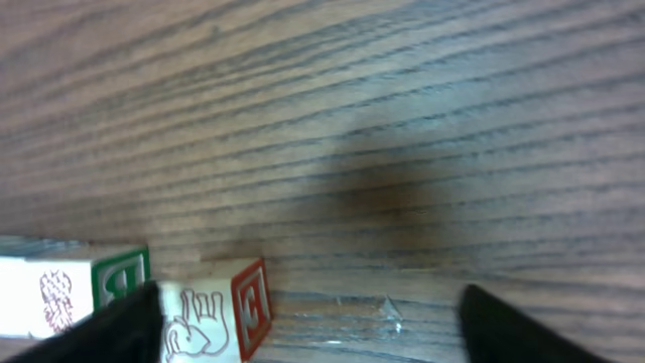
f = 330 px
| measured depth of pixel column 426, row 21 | 117 millimetres. |
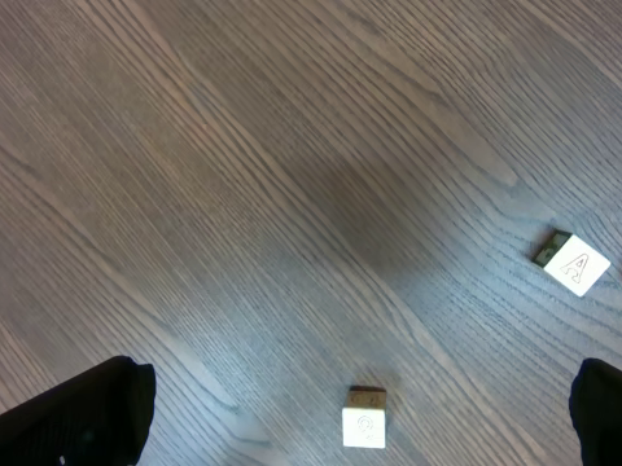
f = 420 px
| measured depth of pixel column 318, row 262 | 325 millimetres. |
